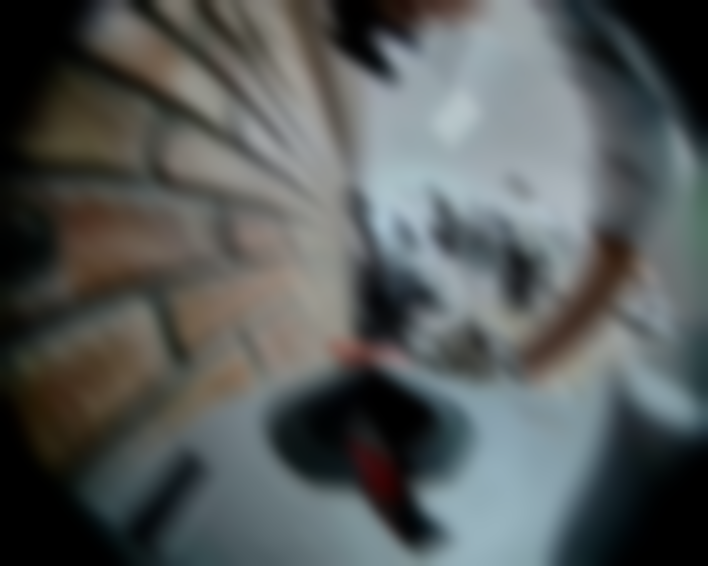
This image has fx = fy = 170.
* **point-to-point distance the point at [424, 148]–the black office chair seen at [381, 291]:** 366.2cm
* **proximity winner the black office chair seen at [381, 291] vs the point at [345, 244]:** the point at [345, 244]
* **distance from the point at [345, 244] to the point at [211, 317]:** 84.8cm
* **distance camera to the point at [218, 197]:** 10.6cm
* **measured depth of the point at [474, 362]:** 11.9cm
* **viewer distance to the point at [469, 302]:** 213.5cm
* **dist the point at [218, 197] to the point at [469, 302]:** 267.9cm
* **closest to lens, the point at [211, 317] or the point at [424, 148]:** the point at [211, 317]
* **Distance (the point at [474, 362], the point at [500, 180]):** 539.2cm
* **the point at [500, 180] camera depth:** 312.2cm
